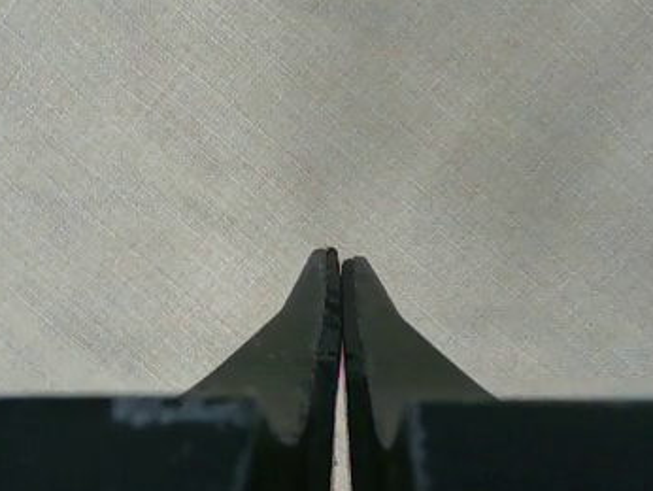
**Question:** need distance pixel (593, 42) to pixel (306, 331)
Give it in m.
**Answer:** about 0.122 metres

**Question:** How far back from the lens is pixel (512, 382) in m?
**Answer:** about 0.211 metres

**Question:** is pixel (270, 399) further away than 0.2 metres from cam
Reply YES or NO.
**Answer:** NO

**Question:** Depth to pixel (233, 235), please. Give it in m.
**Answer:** about 0.208 metres

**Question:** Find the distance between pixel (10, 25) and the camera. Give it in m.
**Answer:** about 0.196 metres

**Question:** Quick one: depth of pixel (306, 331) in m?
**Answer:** about 0.102 metres

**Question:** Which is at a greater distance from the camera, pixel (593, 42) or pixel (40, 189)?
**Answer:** pixel (40, 189)

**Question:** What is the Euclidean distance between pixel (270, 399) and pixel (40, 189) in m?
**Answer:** about 0.154 metres

